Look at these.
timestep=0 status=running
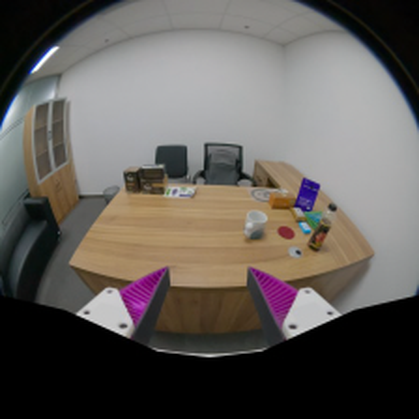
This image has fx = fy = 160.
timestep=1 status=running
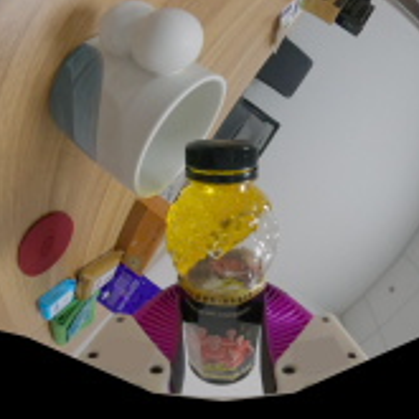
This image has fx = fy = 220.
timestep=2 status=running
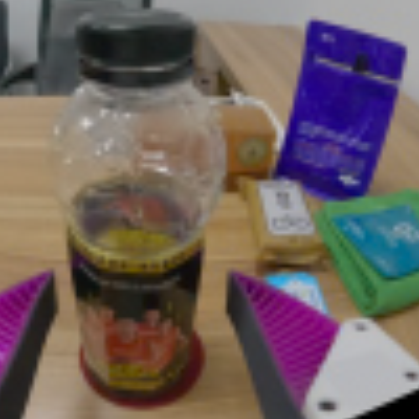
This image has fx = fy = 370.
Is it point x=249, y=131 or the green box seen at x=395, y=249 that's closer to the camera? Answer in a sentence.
The nearer one is the green box seen at x=395, y=249.
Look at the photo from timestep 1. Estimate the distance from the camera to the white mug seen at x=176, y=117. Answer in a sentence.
The depth is 0.16 m.
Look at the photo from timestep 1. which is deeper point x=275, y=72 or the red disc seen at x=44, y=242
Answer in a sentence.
Point x=275, y=72 is deeper.
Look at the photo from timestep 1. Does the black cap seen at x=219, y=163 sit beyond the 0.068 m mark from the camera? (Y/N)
Y
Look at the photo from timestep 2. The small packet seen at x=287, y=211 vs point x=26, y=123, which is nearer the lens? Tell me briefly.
The small packet seen at x=287, y=211.
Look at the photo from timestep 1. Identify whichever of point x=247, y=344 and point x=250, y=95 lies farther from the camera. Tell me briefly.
Probably point x=250, y=95.
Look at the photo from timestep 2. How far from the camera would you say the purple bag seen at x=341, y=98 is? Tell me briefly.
Looks like 0.38 m.
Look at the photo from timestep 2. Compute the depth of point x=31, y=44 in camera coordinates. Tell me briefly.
Around 1.41 m.
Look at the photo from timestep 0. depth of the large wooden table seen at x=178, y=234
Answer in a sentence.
It's roughly 0.68 m from the lens.
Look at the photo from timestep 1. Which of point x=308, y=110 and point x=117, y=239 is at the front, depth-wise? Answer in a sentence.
Point x=117, y=239 is closer to the camera.
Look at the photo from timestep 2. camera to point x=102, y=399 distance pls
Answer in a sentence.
That's 0.22 m.
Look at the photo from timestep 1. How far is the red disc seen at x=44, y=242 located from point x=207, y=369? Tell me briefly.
Roughly 0.20 m in a straight line.
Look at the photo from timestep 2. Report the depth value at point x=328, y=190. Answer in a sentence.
I'd estimate 0.44 m.
